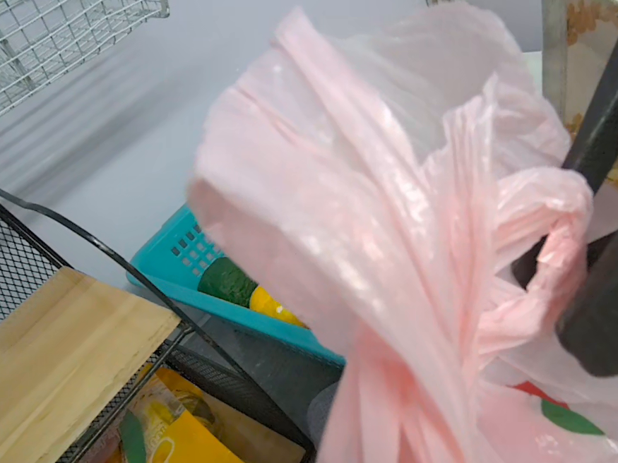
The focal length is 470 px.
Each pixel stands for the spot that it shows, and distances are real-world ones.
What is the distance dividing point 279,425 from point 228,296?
0.147m

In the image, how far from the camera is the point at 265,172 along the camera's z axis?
0.076m

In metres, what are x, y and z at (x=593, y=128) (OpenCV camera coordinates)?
(0.066, -0.023, 0.102)

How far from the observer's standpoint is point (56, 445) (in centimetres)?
26.1

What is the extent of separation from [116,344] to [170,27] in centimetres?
35.1

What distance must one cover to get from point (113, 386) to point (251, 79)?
0.235 m

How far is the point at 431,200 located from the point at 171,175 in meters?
0.520

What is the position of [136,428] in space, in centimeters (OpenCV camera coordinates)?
(-11.5, 13.0, 35.6)

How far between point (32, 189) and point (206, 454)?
306 mm

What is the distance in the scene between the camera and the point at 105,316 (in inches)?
12.81

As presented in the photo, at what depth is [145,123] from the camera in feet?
1.802

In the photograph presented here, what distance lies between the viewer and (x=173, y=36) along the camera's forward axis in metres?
0.553

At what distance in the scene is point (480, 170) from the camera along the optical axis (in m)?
0.079

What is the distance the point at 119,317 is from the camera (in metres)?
0.318

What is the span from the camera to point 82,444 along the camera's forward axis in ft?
0.872

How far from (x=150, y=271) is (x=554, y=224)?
457 millimetres

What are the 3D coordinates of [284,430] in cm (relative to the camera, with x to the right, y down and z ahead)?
(-1.7, 14.6, 37.2)

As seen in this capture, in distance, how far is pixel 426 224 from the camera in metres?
0.075
